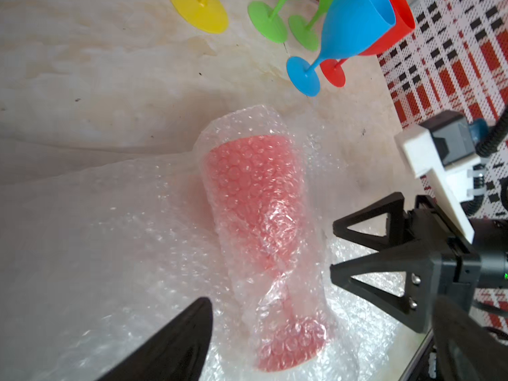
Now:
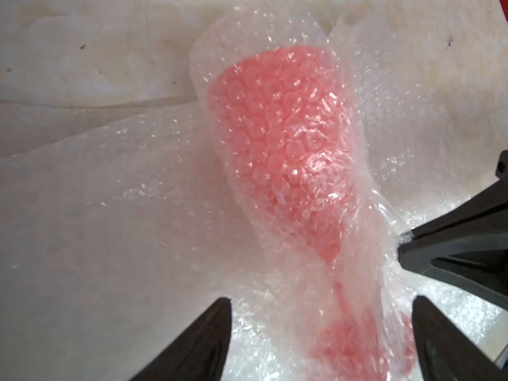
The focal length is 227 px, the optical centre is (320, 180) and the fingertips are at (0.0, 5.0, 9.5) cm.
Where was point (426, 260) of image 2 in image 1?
[347, 277]
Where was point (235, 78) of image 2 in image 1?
[235, 150]
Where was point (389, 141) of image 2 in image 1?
[317, 196]
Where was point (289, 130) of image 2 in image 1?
[265, 185]
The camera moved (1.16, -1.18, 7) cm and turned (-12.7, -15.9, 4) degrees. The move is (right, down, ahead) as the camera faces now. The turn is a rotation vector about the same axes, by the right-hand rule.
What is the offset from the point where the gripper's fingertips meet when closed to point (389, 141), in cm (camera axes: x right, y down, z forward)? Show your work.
Same point in image 1: (317, 196)
Lens distortion: small
Without the rotation = (317, 196) rotated by (12.7, 15.9, -4) degrees = (381, 143)
Parallax in x = 381 - 389 = -8 px, too small to triangulate
Estimated depth: about 26.3 cm
Right of the camera: about 8.1 cm
Down from the camera: about -4.2 cm
From the fingertips = (right, down, depth) - fingertips = (8.1, -4.2, 26.3) - (0.0, 5.0, 9.5) = (8.1, -9.2, 16.8) cm
Would closing now pinch that exact spot? no
